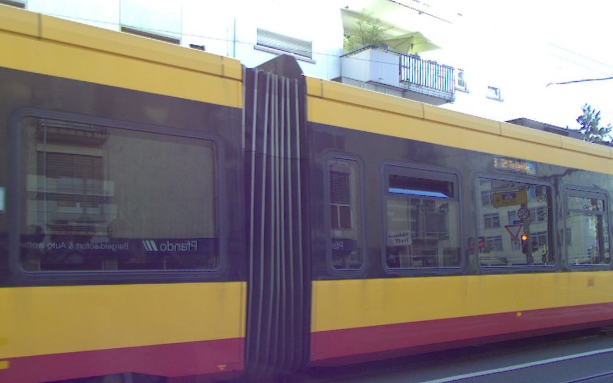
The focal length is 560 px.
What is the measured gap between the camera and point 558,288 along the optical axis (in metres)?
9.01

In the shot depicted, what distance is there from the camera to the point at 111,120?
460cm

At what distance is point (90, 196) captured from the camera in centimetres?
441

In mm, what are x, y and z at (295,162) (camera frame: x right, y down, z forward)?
(-130, -291, 5921)

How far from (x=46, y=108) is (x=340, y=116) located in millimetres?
3107

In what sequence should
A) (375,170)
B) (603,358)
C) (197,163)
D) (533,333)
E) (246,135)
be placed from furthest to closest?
(533,333)
(603,358)
(197,163)
(375,170)
(246,135)

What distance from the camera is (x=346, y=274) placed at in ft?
20.0

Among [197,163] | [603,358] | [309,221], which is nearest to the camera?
[309,221]

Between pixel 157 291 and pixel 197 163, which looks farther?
pixel 197 163

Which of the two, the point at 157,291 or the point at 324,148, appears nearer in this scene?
the point at 157,291

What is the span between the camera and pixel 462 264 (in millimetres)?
7432

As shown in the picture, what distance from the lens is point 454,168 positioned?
7.48 meters

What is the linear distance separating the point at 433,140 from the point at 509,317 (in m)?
2.77

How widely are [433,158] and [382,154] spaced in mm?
1084

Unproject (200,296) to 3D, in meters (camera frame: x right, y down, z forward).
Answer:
(-0.96, 0.91, 4.92)

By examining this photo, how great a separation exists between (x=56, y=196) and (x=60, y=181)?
13 cm

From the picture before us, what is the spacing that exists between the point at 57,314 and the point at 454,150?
5502mm

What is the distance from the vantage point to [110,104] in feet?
15.5

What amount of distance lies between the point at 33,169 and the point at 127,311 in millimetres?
1327

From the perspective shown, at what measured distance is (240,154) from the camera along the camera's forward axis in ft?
18.0

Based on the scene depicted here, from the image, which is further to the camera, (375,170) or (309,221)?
(375,170)

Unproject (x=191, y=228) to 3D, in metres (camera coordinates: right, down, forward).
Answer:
(-1.57, 0.48, 7.50)

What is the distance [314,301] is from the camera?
5987 mm
